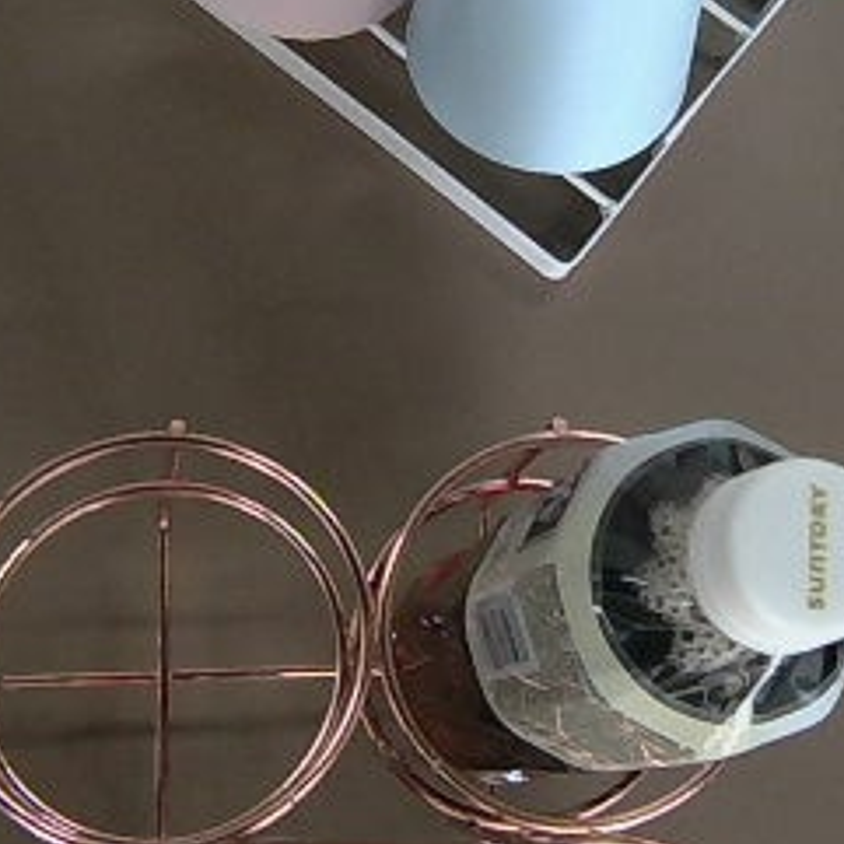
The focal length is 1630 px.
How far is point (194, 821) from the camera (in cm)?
44.9
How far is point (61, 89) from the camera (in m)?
0.483
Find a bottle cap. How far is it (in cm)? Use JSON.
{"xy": [793, 548], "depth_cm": 28.6}
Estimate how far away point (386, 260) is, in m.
0.495
